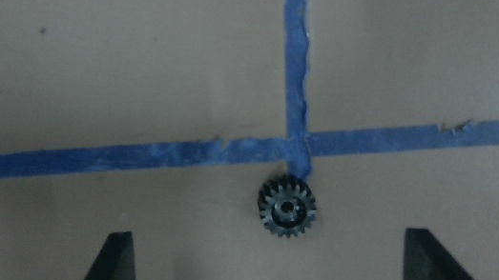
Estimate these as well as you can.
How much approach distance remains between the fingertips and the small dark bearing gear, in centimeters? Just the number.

1.1

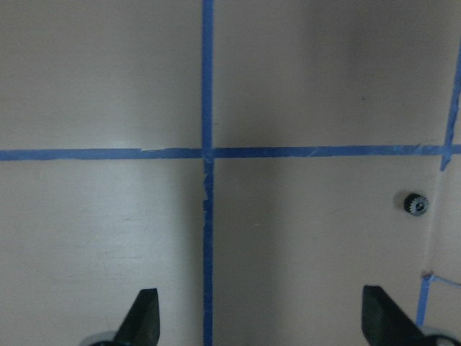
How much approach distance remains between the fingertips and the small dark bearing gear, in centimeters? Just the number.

18.8

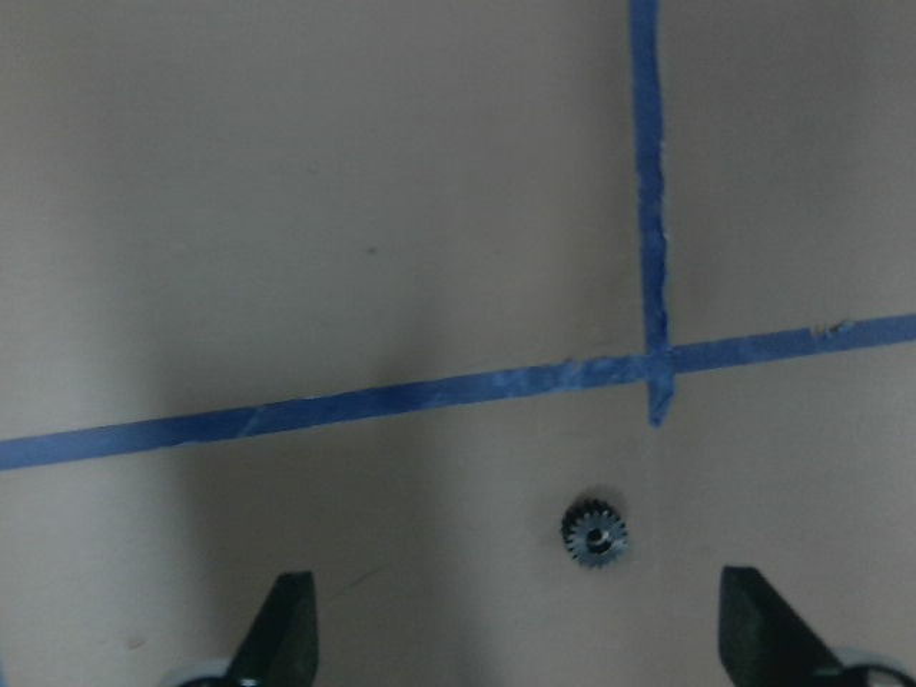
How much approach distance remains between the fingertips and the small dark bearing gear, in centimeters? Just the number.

7.3

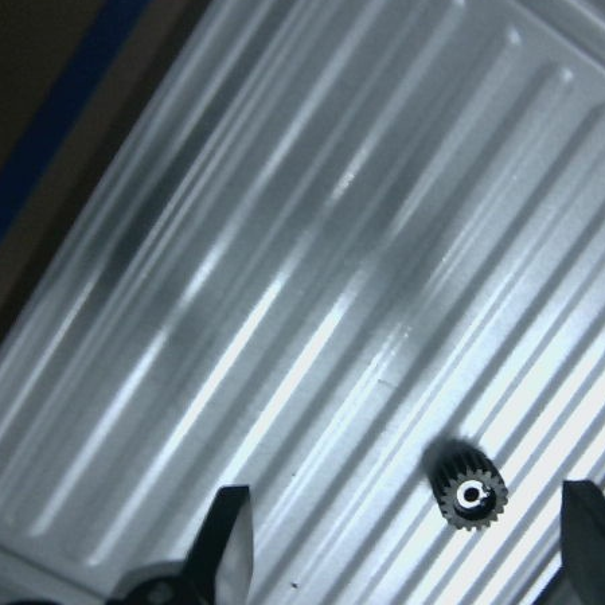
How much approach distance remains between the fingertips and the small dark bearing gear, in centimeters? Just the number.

3.5

